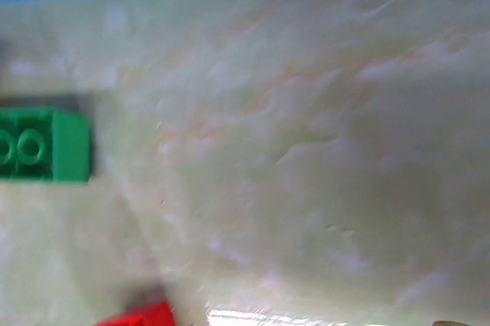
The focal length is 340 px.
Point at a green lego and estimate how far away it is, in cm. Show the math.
Position in the image: (46, 145)
Opposite edges: (45, 108), (45, 180)
Apparent size = 180 - 108 = 72 px
Actual size ≈ 3.1 cm
Distance from the camera = focal length * actual size / apparent size = 340 * 3.1 / 72 = 14.6 cm
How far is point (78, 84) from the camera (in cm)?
16.7
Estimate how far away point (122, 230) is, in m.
0.17
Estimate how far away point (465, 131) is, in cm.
13.2
